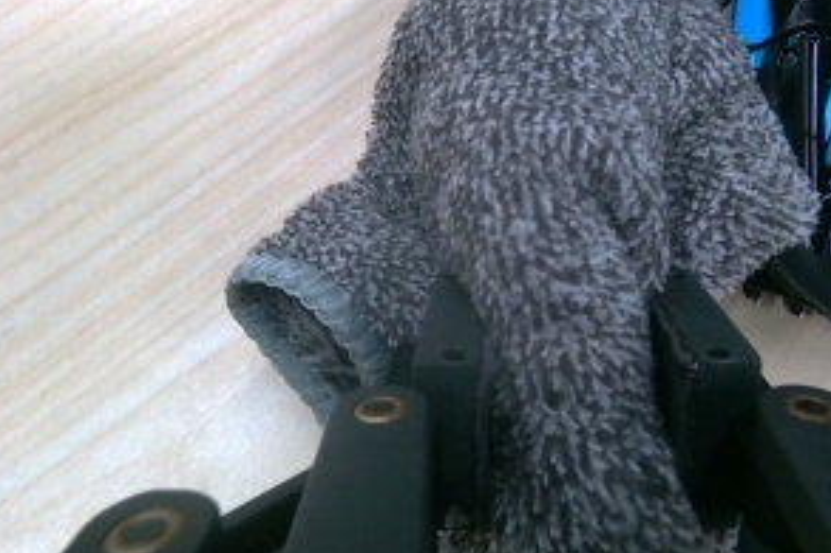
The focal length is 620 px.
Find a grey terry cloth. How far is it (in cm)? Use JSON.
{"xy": [579, 165], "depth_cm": 7.9}
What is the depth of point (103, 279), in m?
0.123
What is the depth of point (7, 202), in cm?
12.4
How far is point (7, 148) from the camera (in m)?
0.128
